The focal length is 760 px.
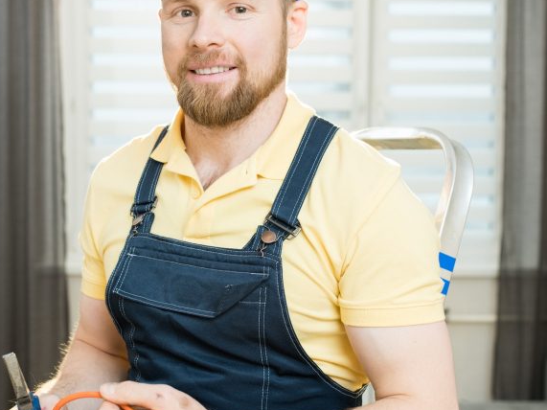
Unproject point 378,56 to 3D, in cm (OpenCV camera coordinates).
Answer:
(51, -73, 375)

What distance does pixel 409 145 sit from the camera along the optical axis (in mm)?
1338

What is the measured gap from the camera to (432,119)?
12.5 feet

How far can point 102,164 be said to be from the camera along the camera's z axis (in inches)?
51.6

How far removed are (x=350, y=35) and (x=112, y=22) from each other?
3.81 feet

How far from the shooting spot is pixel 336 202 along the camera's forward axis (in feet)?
3.55

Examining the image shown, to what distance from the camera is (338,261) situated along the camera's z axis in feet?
3.52

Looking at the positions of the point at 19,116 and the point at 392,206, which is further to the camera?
the point at 19,116

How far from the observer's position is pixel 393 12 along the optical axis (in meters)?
3.75

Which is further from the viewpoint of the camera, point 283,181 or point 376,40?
point 376,40

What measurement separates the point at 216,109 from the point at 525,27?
9.09 feet

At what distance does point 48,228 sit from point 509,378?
225cm

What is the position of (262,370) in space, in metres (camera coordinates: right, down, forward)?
(-0.02, 0.24, 1.08)

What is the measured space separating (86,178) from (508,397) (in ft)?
7.47

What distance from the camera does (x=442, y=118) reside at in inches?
150

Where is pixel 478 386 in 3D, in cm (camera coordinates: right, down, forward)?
(100, 88, 373)

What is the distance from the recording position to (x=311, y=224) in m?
1.08

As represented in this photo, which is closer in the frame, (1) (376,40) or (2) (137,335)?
(2) (137,335)

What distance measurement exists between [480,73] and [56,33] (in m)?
2.02

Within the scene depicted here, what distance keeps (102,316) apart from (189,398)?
40 cm

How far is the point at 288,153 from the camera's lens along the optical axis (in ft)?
3.81
